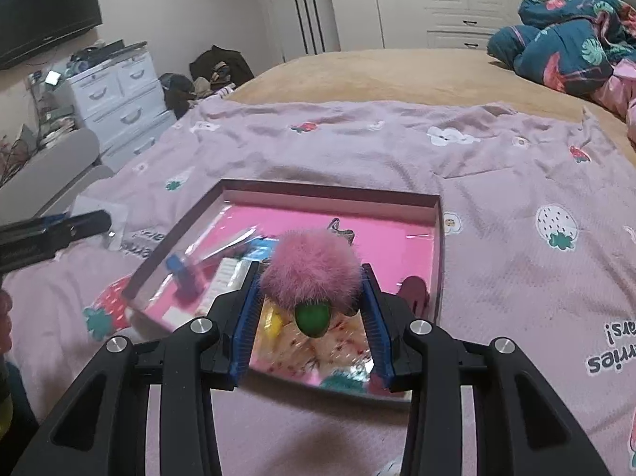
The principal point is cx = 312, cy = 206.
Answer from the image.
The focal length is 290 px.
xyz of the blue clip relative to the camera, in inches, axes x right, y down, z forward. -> [-5.2, 2.7, 10.7]
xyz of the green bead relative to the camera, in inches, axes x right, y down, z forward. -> [0.0, 1.6, 3.7]
